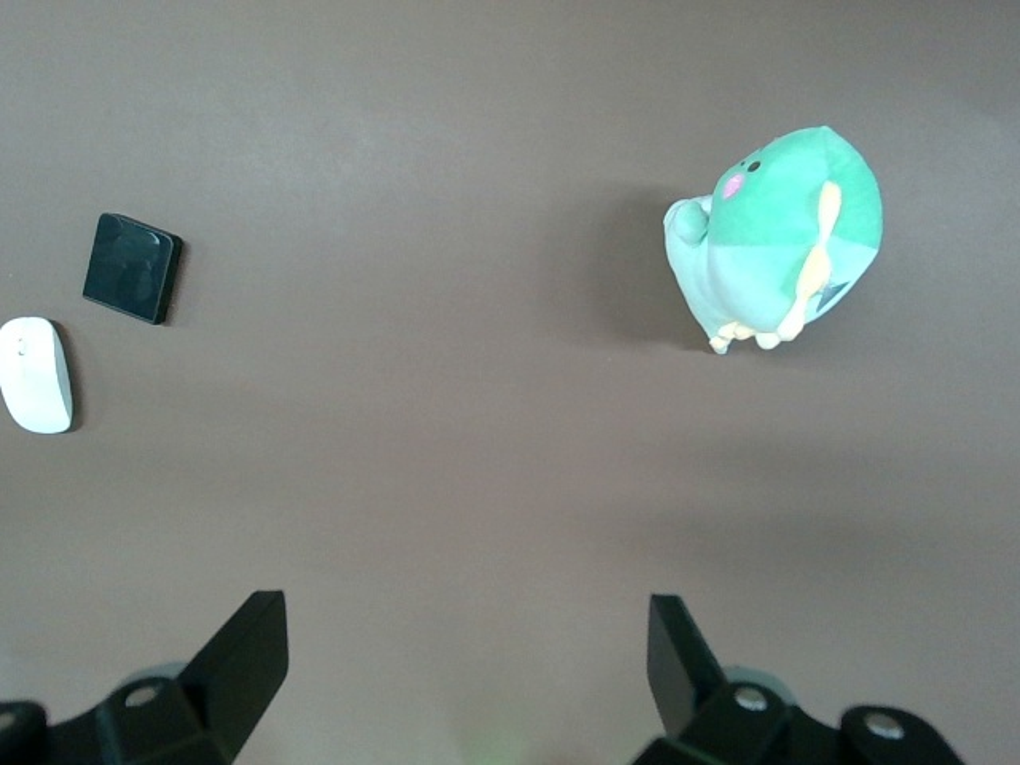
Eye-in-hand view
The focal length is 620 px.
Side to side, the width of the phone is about 8.0 centimeters.
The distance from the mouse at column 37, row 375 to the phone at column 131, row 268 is 14.2 centimeters.
